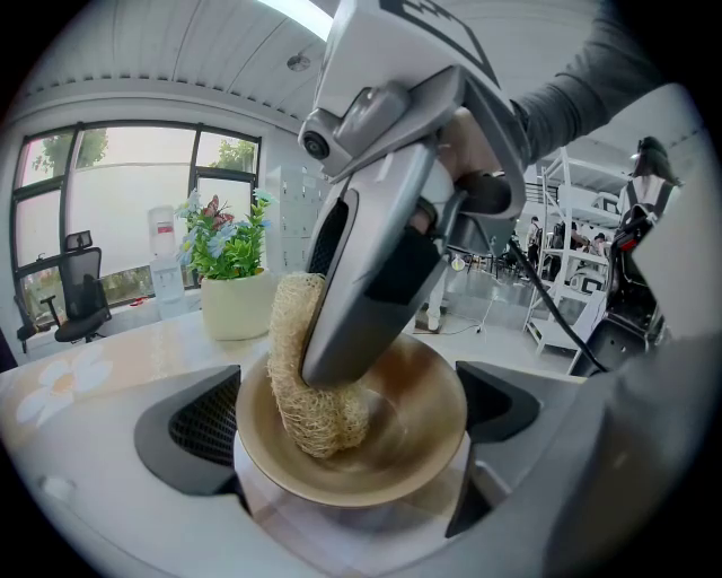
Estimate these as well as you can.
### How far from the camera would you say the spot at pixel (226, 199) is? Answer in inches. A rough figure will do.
approx. 71 inches

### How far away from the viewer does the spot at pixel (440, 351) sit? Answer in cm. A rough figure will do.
approx. 135 centimetres

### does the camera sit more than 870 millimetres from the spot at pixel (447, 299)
yep

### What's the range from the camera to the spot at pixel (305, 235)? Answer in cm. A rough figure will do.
approx. 215 centimetres

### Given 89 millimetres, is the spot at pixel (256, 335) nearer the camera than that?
nope

